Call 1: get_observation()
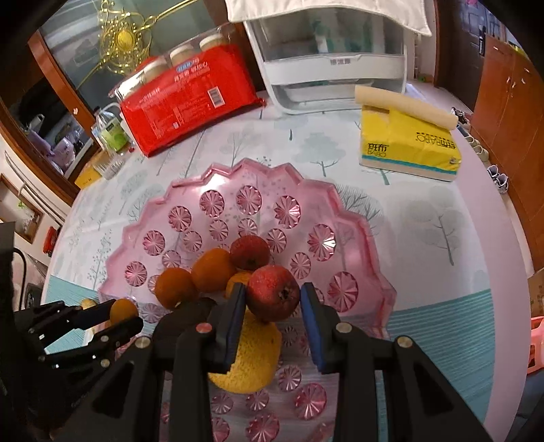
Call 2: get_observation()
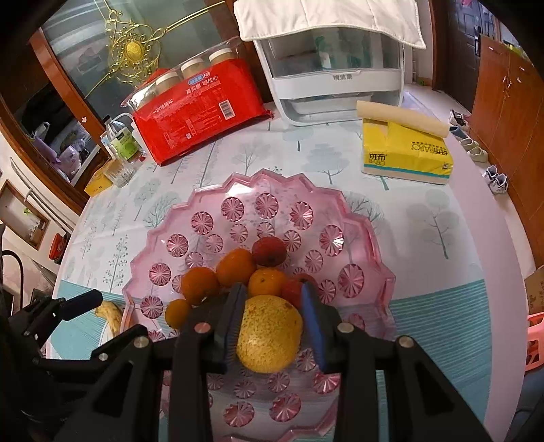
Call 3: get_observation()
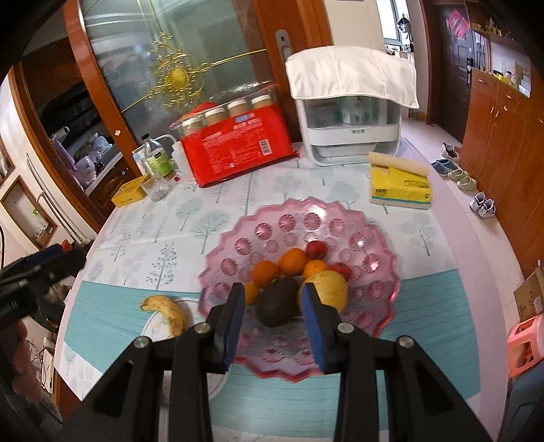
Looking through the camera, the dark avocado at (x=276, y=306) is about 26.0 centimeters away.
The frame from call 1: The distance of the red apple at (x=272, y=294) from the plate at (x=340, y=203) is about 8.3 centimeters.
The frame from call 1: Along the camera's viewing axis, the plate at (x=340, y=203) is 14.6 centimeters out.
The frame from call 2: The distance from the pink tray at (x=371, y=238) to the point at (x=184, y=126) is 42.6 centimeters.
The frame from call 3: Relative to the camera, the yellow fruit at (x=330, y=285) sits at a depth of 23.1 centimeters.
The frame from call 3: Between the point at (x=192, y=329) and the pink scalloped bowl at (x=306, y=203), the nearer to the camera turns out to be the point at (x=192, y=329).
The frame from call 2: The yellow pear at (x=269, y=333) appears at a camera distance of 13.0 centimeters.
